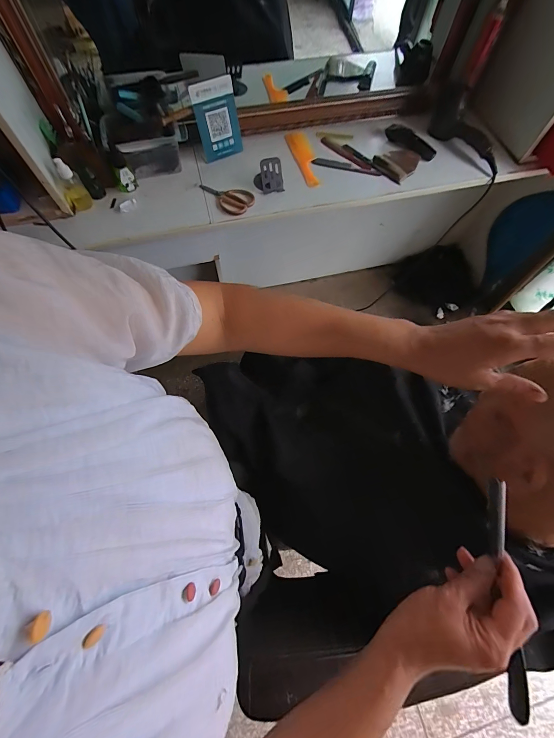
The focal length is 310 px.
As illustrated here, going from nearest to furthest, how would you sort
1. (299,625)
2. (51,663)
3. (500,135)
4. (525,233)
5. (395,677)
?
1. (51,663)
2. (395,677)
3. (299,625)
4. (500,135)
5. (525,233)

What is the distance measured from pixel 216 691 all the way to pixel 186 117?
1074mm

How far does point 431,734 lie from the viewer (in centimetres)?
97.0

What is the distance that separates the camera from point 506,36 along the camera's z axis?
82.3 cm

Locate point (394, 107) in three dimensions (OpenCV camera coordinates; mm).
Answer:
(383, -850, 1001)

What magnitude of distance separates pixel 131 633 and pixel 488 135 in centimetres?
125.5

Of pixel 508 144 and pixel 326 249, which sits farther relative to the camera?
pixel 326 249

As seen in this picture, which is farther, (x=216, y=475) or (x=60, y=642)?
(x=216, y=475)

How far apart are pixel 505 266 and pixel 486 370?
1.418m

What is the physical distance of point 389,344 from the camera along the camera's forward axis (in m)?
0.299

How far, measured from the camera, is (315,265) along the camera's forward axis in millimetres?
1672

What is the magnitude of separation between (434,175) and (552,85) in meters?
0.301

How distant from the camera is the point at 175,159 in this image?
0.808 m

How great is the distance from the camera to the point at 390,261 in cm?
165.0

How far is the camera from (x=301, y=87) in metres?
1.028

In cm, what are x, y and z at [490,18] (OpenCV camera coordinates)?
(57.1, -94.0, 82.4)

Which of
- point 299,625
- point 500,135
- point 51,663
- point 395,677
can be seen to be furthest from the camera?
point 500,135

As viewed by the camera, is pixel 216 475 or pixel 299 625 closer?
pixel 216 475

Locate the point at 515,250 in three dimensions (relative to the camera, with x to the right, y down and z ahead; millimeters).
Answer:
(1015, -505, 1313)

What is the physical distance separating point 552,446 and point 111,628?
39.4 cm

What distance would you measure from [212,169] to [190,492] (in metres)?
0.926

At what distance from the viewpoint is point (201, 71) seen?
2.633ft

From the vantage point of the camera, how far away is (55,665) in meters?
0.137
